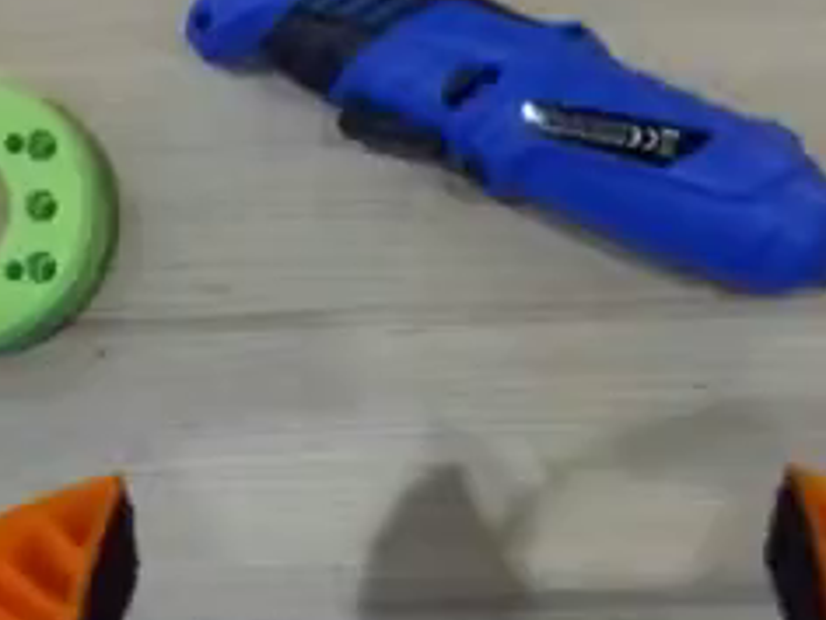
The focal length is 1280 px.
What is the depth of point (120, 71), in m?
0.418
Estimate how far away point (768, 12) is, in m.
0.396
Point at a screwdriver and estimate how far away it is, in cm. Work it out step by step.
Position in the image: (470, 89)
Edges: (531, 205), (597, 39)
Size in the image = sqrt((597 - 531)^2 + (205 - 39)^2) = 179 px
Physical size ≈ 5.1 cm
Distance from the camera = focal length * physical size / size in the image = 1280 * 5.1 / 179 = 36.5 cm
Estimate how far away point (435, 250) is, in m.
0.404
